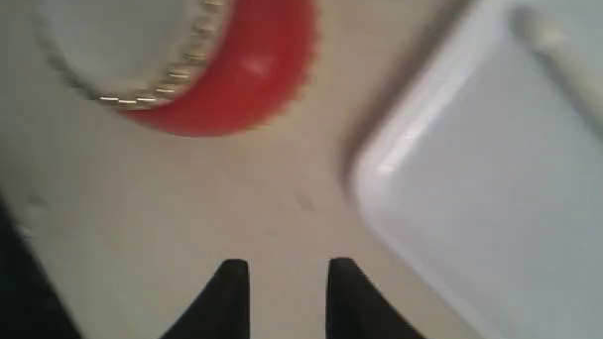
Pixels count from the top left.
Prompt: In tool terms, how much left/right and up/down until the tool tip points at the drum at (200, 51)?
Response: left: 1.4 inches, up: 1.7 inches

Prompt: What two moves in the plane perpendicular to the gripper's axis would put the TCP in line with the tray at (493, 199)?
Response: right: 4.1 inches, down: 1.2 inches

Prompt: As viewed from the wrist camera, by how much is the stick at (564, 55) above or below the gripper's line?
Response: up: 1.5 inches

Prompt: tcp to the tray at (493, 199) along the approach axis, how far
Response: 4.7 inches

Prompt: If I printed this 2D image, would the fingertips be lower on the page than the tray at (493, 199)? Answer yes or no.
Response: yes

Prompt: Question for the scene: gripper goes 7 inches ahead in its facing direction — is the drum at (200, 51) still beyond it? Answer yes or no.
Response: no

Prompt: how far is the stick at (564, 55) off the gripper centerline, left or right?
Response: right: 5.2 inches

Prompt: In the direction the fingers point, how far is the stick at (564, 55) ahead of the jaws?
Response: 5.2 inches

